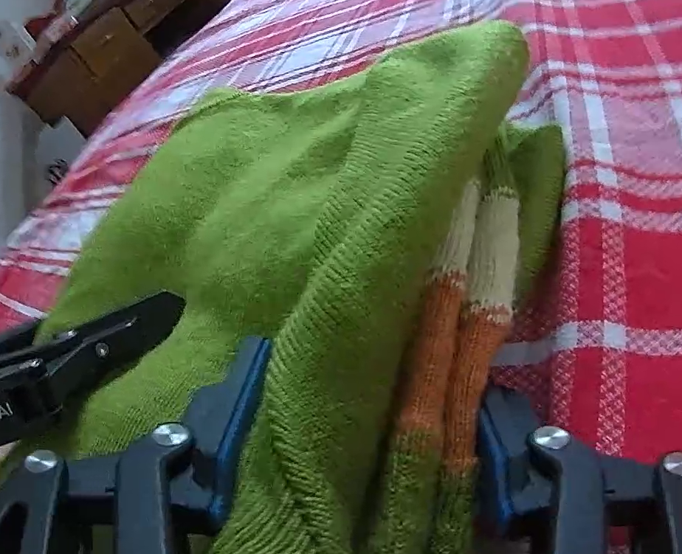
Q: Distance of pixel (66, 208) from the lens? Reply in plain English.
A: Approximately 14.8 in.
Q: distance camera pixel (32, 547)
Reply in plain English.
A: Somewhere near 1.9 in.
Q: Camera distance of pixel (517, 468)? Reply in plain English.
A: About 2.9 in.
